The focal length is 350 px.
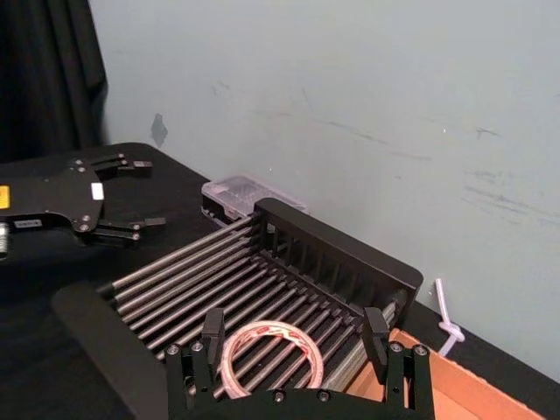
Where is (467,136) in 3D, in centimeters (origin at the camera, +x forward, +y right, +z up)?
(34.7, 18.8, 7.9)

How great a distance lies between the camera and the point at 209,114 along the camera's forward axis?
62.3 cm

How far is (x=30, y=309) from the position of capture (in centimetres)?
36.3

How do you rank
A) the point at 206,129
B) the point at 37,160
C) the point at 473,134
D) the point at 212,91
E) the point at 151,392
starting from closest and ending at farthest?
the point at 151,392
the point at 473,134
the point at 212,91
the point at 206,129
the point at 37,160

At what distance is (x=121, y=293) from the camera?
0.31m

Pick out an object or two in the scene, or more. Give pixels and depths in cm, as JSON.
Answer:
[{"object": "white roll", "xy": [272, 353], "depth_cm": 34.3}, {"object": "crate", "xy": [499, 401], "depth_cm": 29.0}]

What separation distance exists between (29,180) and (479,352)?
1.587ft

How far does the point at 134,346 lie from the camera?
23.9cm

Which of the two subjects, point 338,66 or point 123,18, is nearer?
point 338,66

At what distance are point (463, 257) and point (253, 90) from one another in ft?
1.23

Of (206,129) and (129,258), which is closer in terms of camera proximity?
(129,258)

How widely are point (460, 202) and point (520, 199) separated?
0.179ft

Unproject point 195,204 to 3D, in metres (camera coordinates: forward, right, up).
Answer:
(0.589, -0.148, 0.018)

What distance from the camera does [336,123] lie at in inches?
17.64

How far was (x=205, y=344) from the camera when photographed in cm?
15.8

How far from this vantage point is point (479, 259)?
37.6 centimetres

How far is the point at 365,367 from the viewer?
297 millimetres

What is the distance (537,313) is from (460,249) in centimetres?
9.5
